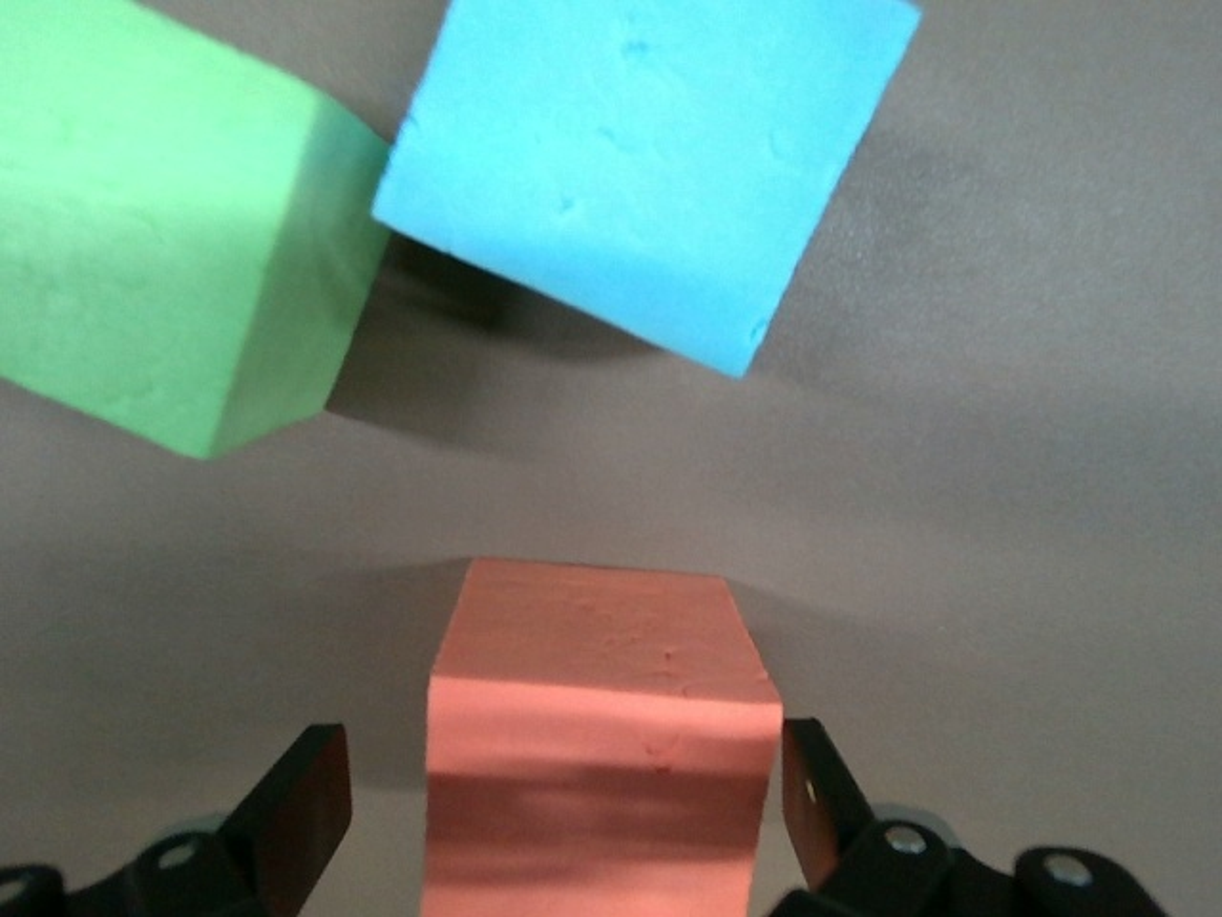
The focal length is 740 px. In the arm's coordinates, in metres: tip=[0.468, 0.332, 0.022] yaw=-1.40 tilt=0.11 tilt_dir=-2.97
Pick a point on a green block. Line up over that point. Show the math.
Green block: pixel (193, 243)
Spot straight below the gripper: (566, 730)
Gap right in the picture ≈ -0.049 m
Gap up in the picture ≈ 0.102 m
Picture right, in the arm's axes = (cos(yaw), sin(yaw)) = (cos(-1.40), sin(-1.40)) = (0.170, -0.985)
Picture up, in the arm's axes = (-sin(yaw), cos(yaw)) = (0.985, 0.170)
Move = gap right × picture right + gap up × picture up = -0.049 × (0.170, -0.985) + 0.102 × (0.985, 0.170) = (0.092, 0.066) m
Target = tip + move = (0.468, 0.332) + (0.092, 0.066) = (0.560, 0.398) m
Length of the move = √(0.092² + 0.066²) = 0.113 m
Lined up to begin with (within 0.02 m)? 0.113 ≥ 0.02, so no
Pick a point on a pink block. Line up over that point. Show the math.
Pink block: pixel (604, 705)
Spot straight below the gripper: (566, 730)
Gap right in the picture ≈ 0.010 m
Gap up in the picture ≈ 0.026 m
Picture right, in the arm's axes = (cos(yaw), sin(yaw)) = (cos(-1.40), sin(-1.40)) = (0.170, -0.985)
Picture up, in the arm's axes = (-sin(yaw), cos(yaw)) = (0.985, 0.170)
Move = gap right × picture right + gap up × picture up = 0.010 × (0.170, -0.985) + 0.026 × (0.985, 0.170) = (0.027, -0.005) m
Target = tip + move = (0.468, 0.332) + (0.027, -0.005) = (0.495, 0.327) m
Length of the move = √(0.027² + (-0.005)²) = 0.027 m
Lined up to begin with (within 0.02 m)? 0.027 ≥ 0.02, so no
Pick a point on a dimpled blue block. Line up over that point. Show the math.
Dimpled blue block: pixel (638, 161)
Spot straight below the gripper: (566, 730)
Gap right in the picture ≈ 0.016 m
Gap up in the picture ≈ 0.113 m
Picture right, in the arm's axes = (cos(yaw), sin(yaw)) = (cos(-1.40), sin(-1.40)) = (0.170, -0.985)
Picture up, in the arm's axes = (-sin(yaw), cos(yaw)) = (0.985, 0.170)
Move = gap right × picture right + gap up × picture up = 0.016 × (0.170, -0.985) + 0.113 × (0.985, 0.170) = (0.114, 0.003) m
Target = tip + move = (0.468, 0.332) + (0.114, 0.003) = (0.582, 0.335) m
Length of the move = √(0.114² + 0.003²) = 0.114 m
Lined up to begin with (within 0.02 m)? 0.114 ≥ 0.02, so no
